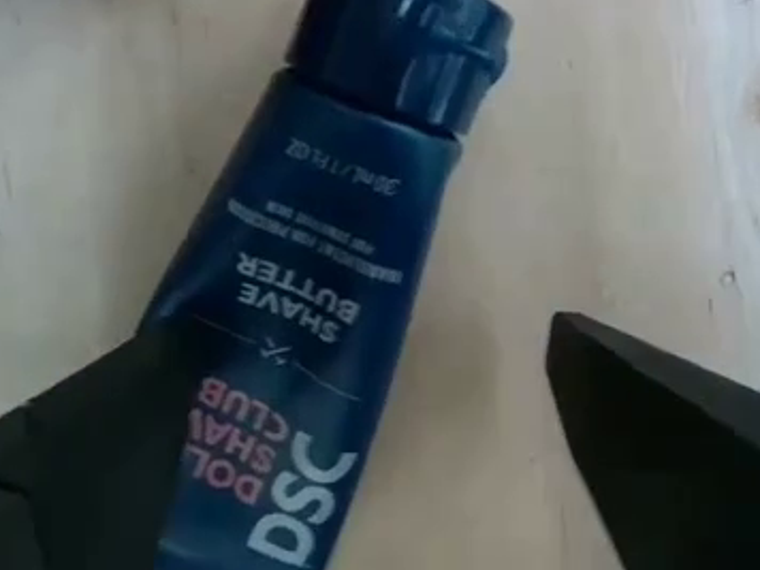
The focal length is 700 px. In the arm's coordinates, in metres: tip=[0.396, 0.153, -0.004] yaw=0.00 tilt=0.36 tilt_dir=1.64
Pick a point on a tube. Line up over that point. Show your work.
Tube: at (306, 312)
Where the gripper would land: (387, 353)
Gap right in the picture ≈ -0.012 m
Gap up in the picture ≈ 0.008 m
Picture right, in the arm's axes = (cos(yaw), sin(yaw)) = (cos(0.00), sin(0.00)) = (1.000, 0.000)
Picture up, in the arm's axes = (-sin(yaw), cos(yaw)) = (0.000, 1.000)
Move = gap right · picture right + gap up · picture up = -0.012 · (1.000, 0.000) + 0.008 · (0.000, 1.000) = (-0.012, 0.008) m
New position = tip + move = (0.396, 0.153) + (-0.012, 0.008) = (0.384, 0.161) m
Length of the move = √((-0.012)² + 0.008²) = 0.014 m
Lined up before moving (within 0.02 m)? 0.014 < 0.02, so yes
